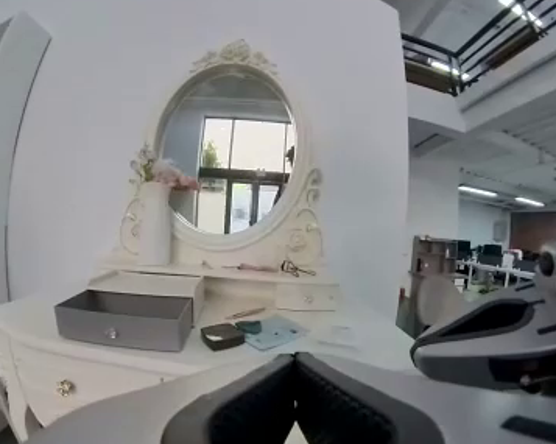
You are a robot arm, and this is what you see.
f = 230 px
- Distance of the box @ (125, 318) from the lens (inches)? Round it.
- roughly 13 in
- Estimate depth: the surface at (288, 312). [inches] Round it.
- roughly 23 in
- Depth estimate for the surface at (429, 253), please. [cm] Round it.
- roughly 352 cm
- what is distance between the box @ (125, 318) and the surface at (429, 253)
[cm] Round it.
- roughly 427 cm
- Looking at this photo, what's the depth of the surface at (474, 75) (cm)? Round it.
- roughly 236 cm
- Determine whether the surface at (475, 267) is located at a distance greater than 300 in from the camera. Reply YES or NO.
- NO
